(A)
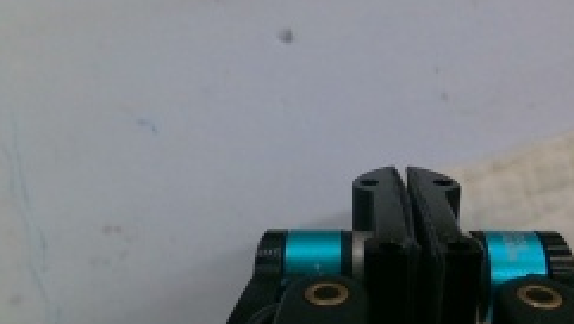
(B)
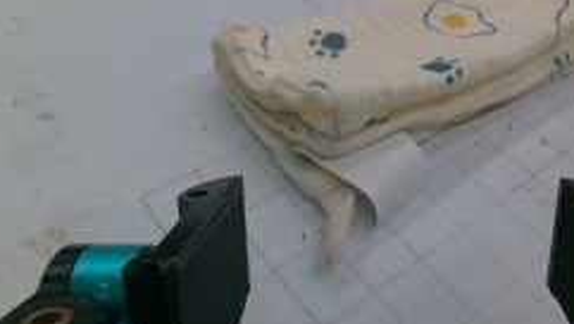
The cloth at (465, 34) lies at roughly 21 cm from the camera.
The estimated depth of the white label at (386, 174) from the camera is 17 cm.
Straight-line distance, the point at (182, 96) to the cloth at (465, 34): 12 cm.
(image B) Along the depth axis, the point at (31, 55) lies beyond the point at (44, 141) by 3 cm.
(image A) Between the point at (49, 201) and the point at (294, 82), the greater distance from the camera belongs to the point at (294, 82).
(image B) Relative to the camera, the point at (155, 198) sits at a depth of 18 cm.
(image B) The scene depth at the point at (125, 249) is 9 cm.
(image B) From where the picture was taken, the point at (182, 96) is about 21 cm away.
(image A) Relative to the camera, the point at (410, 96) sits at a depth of 17 cm.
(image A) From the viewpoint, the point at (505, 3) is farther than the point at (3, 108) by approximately 5 cm.
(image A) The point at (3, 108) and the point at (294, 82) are 9 cm apart.
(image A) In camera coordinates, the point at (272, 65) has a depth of 18 cm.
